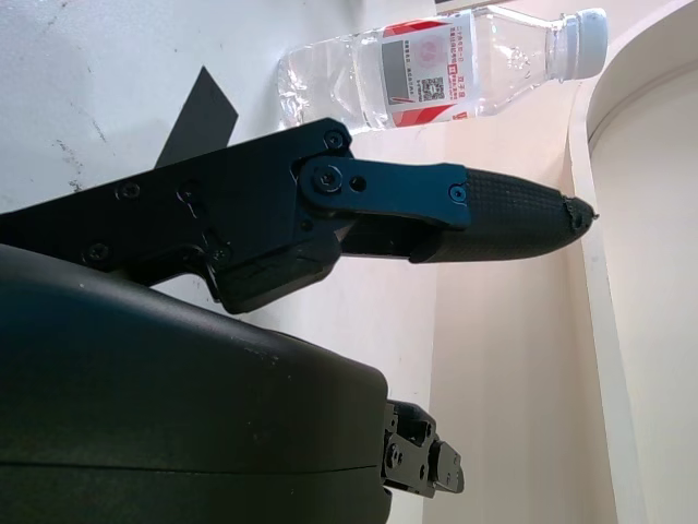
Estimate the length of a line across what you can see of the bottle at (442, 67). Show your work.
True size: about 17.7 cm
Edges: (279, 95), (606, 40)
Size in the image = sqrt((606 - 279)^2 + (95 - 40)^2) = 332 px
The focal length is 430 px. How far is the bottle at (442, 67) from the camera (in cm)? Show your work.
Depth = focal length * true size / size in the image = 430 * 17.7 / 332 = 22.9 cm
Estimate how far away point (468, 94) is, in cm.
23.7
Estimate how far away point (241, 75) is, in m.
0.21
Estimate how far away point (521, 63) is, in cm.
22.6
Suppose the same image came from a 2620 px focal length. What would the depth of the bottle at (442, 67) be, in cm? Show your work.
Depth = focal length * true size / size in the image = 2620 * 17.7 / 332 = 139.7 cm
